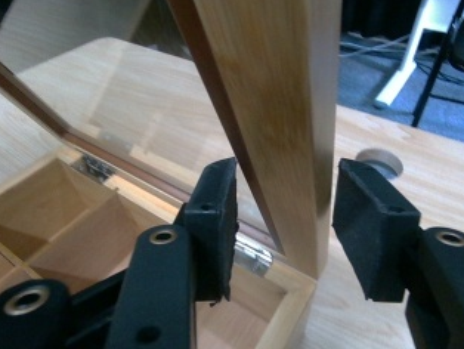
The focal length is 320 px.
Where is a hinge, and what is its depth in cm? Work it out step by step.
Position in the image: (251, 256)
Endpoints: (245, 267), (256, 244)
Apparent size = √((256 - 245)² + (267 - 244)²) = 25 px
Real size ≈ 1.4 cm
Distance from the camera = focal length × real size / apparent size = 320 × 1.4 / 25 = 17.9 cm
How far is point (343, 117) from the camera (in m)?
0.408
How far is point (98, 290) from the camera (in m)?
0.064
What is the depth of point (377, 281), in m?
0.077
